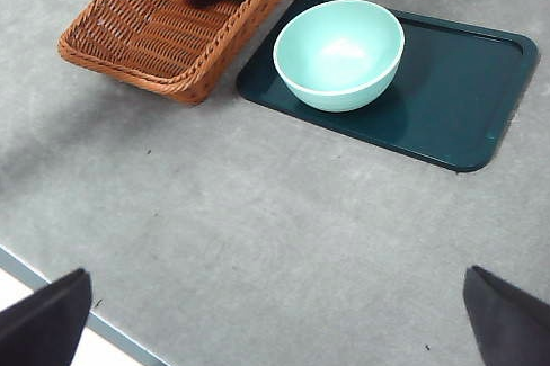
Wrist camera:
In a straight line, how far is the plate at x=460, y=107 from the fingertips? No need to be exact.
Answer:
Distance is 39 centimetres.
how much to nudge the hand left or right for the bowl at x=339, y=53
No need to be exact.
Answer:
My estimate is 6 centimetres right.
how far do I still have to push forward to be even with the bowl at x=339, y=53
No need to be exact.
Answer:
About 41 centimetres, forward only.
